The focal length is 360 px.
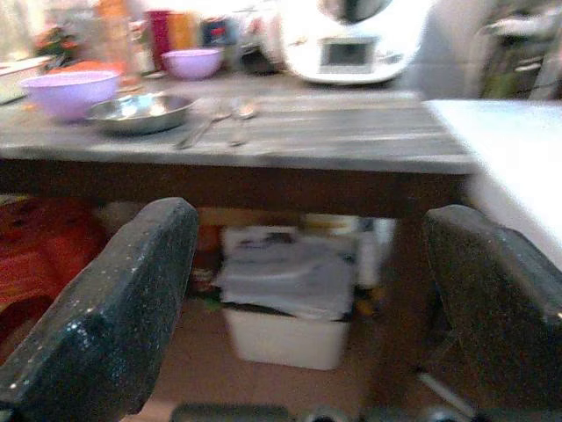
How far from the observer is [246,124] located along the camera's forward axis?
0.53m

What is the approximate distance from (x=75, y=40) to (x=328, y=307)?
970 mm

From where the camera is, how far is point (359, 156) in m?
0.41

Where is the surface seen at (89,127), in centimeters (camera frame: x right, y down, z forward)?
(-29.3, -12.0, 54.1)

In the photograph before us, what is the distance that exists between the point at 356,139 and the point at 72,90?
0.42 m

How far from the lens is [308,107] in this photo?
615 millimetres

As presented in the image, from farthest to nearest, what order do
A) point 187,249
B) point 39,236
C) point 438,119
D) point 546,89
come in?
point 39,236, point 546,89, point 438,119, point 187,249

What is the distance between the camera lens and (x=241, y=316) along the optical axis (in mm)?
907

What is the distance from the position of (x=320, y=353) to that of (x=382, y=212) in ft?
2.01

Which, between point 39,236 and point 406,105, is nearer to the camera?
point 406,105

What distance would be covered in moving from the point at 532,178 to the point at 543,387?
357mm

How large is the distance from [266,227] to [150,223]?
93.2 centimetres

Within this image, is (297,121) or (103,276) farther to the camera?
(297,121)

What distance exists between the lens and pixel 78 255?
80.3 cm

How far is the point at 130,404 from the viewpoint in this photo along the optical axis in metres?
0.07

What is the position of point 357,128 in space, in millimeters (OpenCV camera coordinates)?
(108, -110, 501)

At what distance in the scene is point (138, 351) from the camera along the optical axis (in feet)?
0.22

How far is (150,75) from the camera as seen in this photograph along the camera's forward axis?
96.9cm

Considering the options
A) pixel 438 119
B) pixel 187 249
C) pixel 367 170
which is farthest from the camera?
pixel 438 119

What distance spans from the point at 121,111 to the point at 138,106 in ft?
0.09

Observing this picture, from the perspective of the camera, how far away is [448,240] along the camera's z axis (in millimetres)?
90

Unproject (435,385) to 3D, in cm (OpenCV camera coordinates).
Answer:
(37.5, 43.3, 86.0)

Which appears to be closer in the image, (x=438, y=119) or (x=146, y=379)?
(x=146, y=379)
